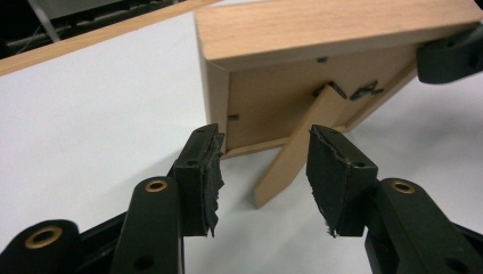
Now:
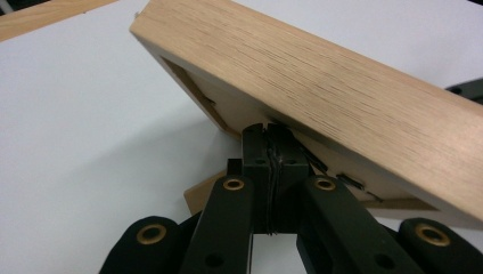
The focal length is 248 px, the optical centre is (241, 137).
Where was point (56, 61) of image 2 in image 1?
[115, 61]
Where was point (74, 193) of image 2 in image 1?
[130, 148]
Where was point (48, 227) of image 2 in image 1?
[111, 170]
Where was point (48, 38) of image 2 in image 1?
[109, 47]
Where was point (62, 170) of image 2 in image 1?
[120, 133]
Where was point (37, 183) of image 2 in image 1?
[102, 141]
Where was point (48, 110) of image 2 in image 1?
[109, 93]
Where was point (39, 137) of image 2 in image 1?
[103, 111]
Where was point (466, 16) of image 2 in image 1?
hidden
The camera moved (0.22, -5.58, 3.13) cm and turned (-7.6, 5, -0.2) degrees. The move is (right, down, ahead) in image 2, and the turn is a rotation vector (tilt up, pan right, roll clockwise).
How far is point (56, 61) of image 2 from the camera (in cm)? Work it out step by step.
Match in image 1: (115, 61)
Lens distortion: small
Without the rotation = (115, 61) rotated by (7.6, -5, 0.2) degrees = (79, 18)
Disparity in y = 18 − 61 = -43 px
Pixels from centre = 18 − 137 = -119 px
Depth = (focal length × move down − pixels from centre × move ahead) / disparity = (248 × (-5.58) − (-119) × 3.13) / (-43) = (-1383.84 − (-372.47)) / (-43) = -1011.37 / (-43) = 23.5 cm
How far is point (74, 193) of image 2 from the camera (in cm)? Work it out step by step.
Match in image 1: (130, 148)
Lens distortion: small
Without the rotation = (130, 148) rotated by (7.6, -5, 0.2) degrees = (102, 114)
Disparity in y = 114 − 193 = -79 px
Pixels from centre = 114 − 137 = -23 px
Depth = (focal length × move down − pixels from centre × move ahead) / disparity = (248 × (-5.58) − (-23) × 3.13) / (-79) = (-1383.84 − (-71.99)) / (-79) = -1311.85 / (-79) = 16.6 cm
